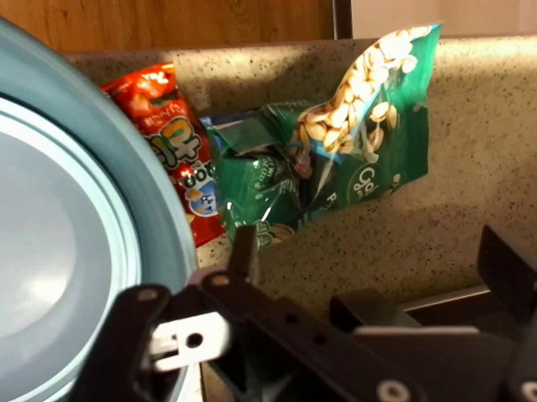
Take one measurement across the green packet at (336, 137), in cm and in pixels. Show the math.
Actual span ≈ 18.6 cm
Edges: (217, 192), (425, 97)
Span in the image = √((425 - 217)² + (192 - 97)²) = 229 px
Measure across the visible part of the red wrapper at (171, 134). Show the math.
Actual span ≈ 10.9 cm
Edges: (134, 72), (216, 209)
Span in the image = √((216 - 134)² + (209 - 72)²) = 160 px
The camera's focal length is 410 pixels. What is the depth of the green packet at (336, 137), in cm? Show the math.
Depth = focal length · actual span / span in the image = 410 · 18.6 / 229 = 33.3 cm
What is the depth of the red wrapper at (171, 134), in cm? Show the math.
Depth = focal length · actual span / span in the image = 410 · 10.9 / 160 = 27.9 cm
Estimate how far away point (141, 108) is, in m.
0.277
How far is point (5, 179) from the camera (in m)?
0.255
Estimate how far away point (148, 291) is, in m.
0.108
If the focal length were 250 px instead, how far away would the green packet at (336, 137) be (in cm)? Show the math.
Depth = focal length · actual span / span in the image = 250 · 18.6 / 229 = 20.3 cm
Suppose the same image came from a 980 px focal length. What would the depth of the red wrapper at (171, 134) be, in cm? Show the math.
Depth = focal length · actual span / span in the image = 980 · 10.9 / 160 = 66.8 cm
